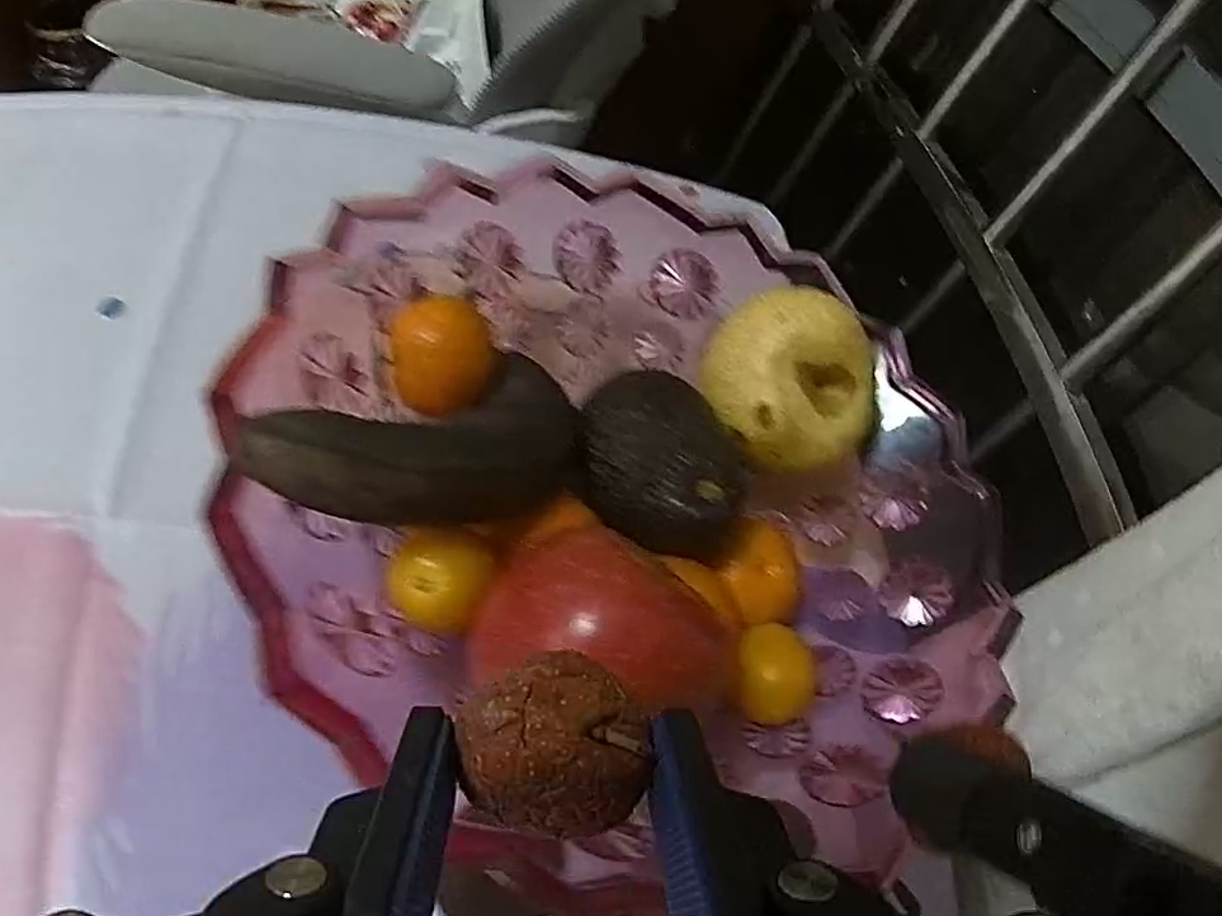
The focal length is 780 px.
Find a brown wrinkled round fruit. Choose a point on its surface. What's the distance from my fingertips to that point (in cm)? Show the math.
Where the fingertips would meet: at (539, 741), depth ≈ 13.1 cm
Brown wrinkled round fruit: at (555, 744), depth ≈ 10.7 cm
Ahead = object depth - fingertip depth = 10.7 - 13.1 = -2.4 cm
Right of the fingertips ≈ 0.2 cm
Down from the fingertips ≈ -0.6 cm
Straight-line distance = √(ahead² + right² + down²) = √((-2.4)² + 0.2² + (-0.6)²) = 2.5 cm
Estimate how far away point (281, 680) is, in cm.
16.3
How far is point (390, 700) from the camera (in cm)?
19.0
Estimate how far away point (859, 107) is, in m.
0.54
